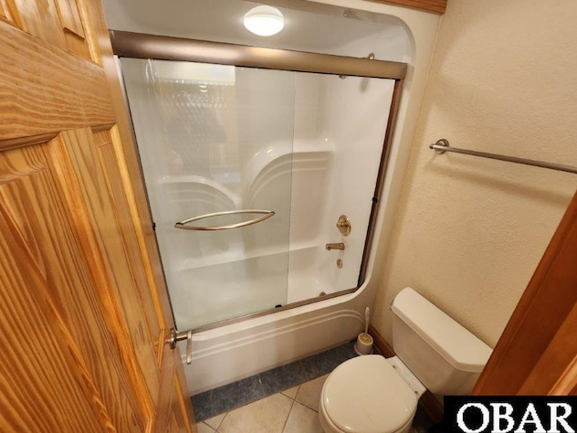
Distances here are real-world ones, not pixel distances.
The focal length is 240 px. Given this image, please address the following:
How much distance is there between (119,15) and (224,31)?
53 centimetres

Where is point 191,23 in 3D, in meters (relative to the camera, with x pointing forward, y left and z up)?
(1.36, 0.54, 1.07)

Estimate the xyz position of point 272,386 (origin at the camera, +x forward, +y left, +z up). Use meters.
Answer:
(1.41, 0.09, -0.99)

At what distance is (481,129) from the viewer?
0.92m

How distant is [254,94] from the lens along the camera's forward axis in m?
1.58

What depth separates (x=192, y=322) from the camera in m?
1.29

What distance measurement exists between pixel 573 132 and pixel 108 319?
121 cm

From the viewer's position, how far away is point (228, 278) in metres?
1.84

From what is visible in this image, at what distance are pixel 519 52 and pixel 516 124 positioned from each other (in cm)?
22

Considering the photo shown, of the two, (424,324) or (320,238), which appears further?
(320,238)

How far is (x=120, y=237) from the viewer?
0.45 m

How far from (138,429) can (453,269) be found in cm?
120

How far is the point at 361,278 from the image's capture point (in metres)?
1.55

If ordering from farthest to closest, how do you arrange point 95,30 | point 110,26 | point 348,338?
point 348,338 > point 110,26 > point 95,30

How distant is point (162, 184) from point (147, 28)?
866 mm

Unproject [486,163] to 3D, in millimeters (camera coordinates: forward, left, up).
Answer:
(920, -748, 198)

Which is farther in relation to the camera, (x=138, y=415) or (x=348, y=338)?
(x=348, y=338)

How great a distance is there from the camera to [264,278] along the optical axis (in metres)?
1.74

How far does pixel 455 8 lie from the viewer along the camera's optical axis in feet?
3.13

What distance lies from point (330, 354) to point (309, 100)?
5.96 ft

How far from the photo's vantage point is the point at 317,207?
211cm

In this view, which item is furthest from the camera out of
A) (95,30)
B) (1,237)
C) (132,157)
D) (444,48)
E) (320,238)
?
(320,238)

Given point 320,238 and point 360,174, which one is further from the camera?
point 320,238
